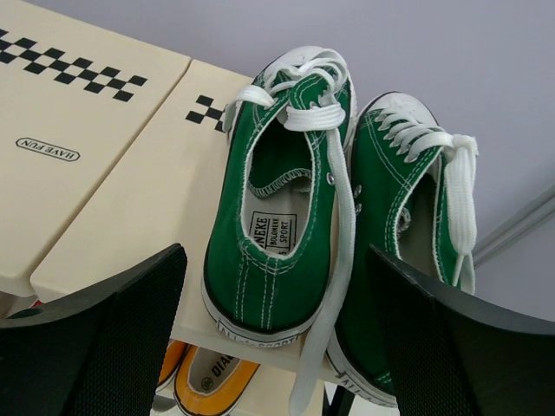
> Estimate the distance from the fingertips to the green white-laced sneaker seen at <290, 121>. [inches] Leave out the unit.
2.4
> How far should the hand move laterally to line up with the checkered strip seen at <20, 49> in inches?
8.3 to the left
